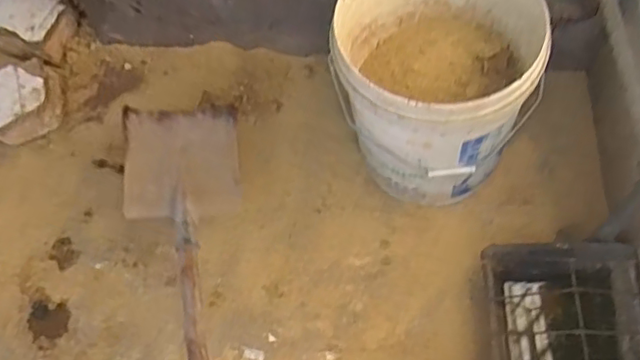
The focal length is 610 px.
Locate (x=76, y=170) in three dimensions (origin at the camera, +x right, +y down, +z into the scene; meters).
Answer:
(-0.450, -0.016, 1.187)

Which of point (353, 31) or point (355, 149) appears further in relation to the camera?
point (355, 149)

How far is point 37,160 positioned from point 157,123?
26.8 centimetres

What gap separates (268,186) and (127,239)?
26.4 centimetres

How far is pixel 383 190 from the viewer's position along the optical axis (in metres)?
1.092

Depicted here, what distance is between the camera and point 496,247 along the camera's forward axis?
95.5cm

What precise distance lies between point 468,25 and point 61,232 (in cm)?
80.8

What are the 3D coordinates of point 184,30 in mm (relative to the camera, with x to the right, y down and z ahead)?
(-263, -294, 1244)

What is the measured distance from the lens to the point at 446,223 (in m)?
1.049

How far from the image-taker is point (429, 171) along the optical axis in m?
0.934

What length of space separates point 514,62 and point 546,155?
22.4 cm

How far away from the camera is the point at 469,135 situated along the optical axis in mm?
845

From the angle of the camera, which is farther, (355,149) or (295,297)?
(355,149)

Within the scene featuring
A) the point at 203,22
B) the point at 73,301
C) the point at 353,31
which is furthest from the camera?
the point at 203,22

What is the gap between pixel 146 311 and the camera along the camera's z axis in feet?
3.430

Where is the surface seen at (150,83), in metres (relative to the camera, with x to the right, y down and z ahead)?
(-0.338, -0.194, 1.276)

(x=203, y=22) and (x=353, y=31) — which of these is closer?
(x=353, y=31)

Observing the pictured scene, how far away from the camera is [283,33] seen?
3.999ft

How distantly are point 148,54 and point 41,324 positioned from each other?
566 mm

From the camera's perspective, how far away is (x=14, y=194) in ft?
3.881

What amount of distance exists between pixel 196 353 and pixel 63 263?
19.71 inches

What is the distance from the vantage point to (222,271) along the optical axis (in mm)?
1053

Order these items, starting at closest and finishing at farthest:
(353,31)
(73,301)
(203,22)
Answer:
(353,31)
(73,301)
(203,22)
